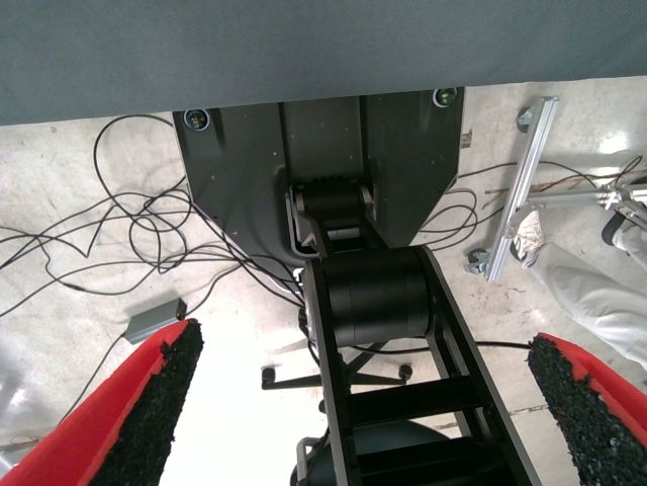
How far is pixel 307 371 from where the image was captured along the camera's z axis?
168.1 cm

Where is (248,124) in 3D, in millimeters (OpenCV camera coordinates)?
(-170, -253, 809)

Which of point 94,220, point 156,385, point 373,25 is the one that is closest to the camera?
point 156,385

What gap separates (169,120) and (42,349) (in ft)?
3.323

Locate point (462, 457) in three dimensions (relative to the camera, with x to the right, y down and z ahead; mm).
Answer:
(126, 201, 374)

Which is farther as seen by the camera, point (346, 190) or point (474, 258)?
point (474, 258)

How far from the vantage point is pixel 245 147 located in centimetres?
83.4

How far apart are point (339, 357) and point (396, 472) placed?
11.9 cm

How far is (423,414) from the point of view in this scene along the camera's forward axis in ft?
1.203

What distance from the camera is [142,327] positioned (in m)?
1.346

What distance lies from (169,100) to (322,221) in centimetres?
61.1

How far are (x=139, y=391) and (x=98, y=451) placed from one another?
12 millimetres

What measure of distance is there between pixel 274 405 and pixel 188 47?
181.7cm

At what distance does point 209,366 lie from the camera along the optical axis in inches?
62.59

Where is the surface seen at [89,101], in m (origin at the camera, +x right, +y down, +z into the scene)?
(-0.122, -0.073, 0.196)

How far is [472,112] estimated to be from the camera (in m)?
1.160

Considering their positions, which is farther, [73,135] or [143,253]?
[143,253]

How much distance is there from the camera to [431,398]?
37.7cm

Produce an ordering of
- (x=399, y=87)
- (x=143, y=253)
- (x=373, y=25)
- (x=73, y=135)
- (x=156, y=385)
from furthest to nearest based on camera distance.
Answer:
(x=143, y=253), (x=73, y=135), (x=399, y=87), (x=373, y=25), (x=156, y=385)

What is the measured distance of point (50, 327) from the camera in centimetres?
135.7

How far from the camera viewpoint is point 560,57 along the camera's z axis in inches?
8.59

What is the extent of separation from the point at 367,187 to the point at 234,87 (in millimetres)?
728
